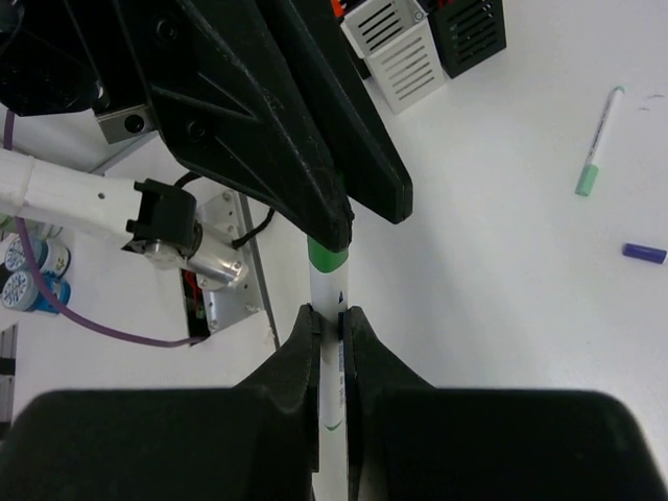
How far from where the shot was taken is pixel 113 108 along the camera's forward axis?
0.435 ft

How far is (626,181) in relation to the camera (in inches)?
15.56

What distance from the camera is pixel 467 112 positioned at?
0.492 meters

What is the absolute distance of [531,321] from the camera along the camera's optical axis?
15.46 inches

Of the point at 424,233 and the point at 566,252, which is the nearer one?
the point at 566,252

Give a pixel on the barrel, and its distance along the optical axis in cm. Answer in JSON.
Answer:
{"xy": [331, 292], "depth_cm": 13.3}

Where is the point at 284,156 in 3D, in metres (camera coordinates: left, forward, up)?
(0.014, 0.100, 0.024)

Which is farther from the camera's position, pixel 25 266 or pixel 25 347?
pixel 25 347

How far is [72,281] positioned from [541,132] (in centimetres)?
76.2

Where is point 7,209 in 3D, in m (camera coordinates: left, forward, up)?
(0.304, 0.369, 0.042)

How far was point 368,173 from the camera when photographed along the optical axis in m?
0.103

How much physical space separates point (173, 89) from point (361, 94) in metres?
0.057

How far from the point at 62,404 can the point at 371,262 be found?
1.492 feet

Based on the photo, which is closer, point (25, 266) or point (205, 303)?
point (205, 303)

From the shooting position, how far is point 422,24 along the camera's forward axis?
430 millimetres

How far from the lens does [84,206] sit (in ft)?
1.284

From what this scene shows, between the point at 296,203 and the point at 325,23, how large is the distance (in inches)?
1.75

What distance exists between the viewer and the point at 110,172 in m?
0.760
